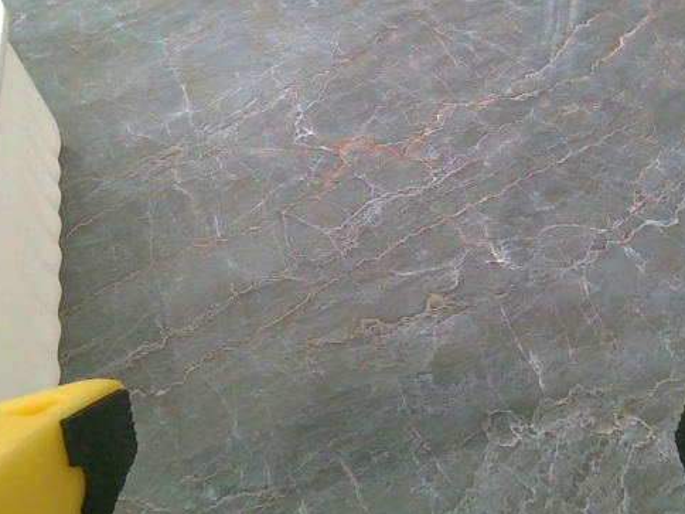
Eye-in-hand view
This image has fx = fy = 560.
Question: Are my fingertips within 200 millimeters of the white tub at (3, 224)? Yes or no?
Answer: Yes.

